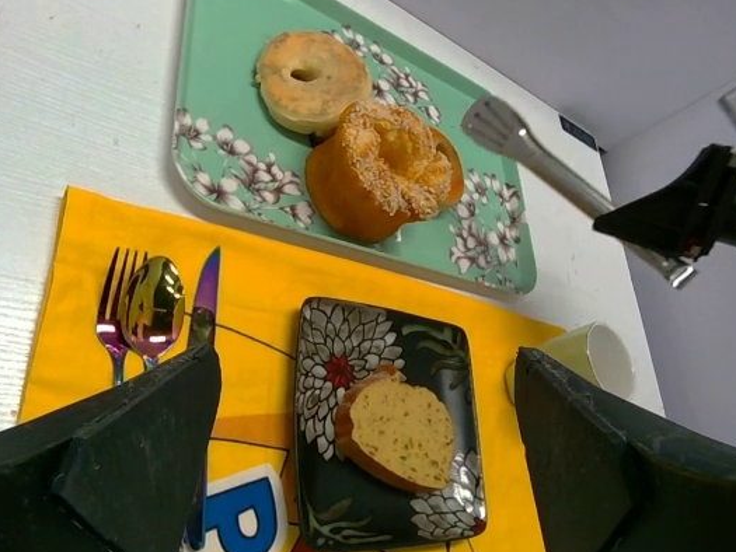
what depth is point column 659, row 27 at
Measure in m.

About 0.783 m

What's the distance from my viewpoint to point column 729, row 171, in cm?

About 44.6 cm

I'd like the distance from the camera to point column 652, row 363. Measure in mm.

About 861 mm

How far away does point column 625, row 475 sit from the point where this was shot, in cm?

About 7.6 cm

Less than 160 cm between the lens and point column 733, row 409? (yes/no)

Yes

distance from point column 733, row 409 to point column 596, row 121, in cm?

About 52.2 cm

